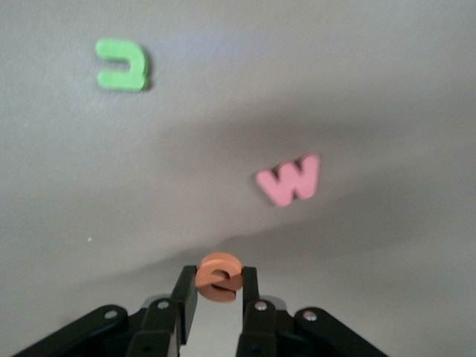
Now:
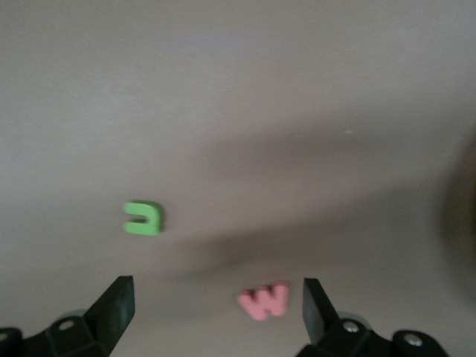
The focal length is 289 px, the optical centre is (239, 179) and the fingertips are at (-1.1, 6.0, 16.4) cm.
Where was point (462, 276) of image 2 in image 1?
out of view
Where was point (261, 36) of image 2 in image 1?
out of view
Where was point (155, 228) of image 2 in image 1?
[141, 76]
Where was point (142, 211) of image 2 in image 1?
[122, 50]
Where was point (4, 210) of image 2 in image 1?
out of view
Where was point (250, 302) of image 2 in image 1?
[273, 182]
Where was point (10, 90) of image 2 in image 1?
out of view
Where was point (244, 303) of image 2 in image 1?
[265, 184]
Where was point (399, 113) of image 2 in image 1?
out of view
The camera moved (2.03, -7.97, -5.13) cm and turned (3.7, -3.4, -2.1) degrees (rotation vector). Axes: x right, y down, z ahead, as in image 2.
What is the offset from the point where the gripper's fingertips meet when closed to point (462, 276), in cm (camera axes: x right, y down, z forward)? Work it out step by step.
Same point in image 1: out of view, so can't triangulate
Estimated depth: about 21.2 cm
Right of the camera: about 16.6 cm
Down from the camera: about 7.2 cm
Offset = (right, down, depth) - fingertips = (16.6, 7.2, 21.2) - (-1.1, 6.0, 16.4) = (17.7, 1.2, 4.8) cm
If I closed now, would that point be between the fingertips? no
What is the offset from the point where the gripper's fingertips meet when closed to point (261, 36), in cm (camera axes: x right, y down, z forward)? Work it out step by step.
Same point in image 1: out of view, so can't triangulate
Estimated depth: about 18.5 cm
Right of the camera = (x - centre x) * depth / focal length = (261 - 239) * 18.5 / 289 = 1.4 cm
Down from the camera = (y - centre y) * depth / focal length = (36 - 179) * 18.5 / 289 = -9.2 cm
Offset = (right, down, depth) - fingertips = (1.4, -9.2, 18.5) - (-1.1, 6.0, 16.4) = (2.5, -15.2, 2.1) cm
If I closed now, would that point be between the fingertips? no
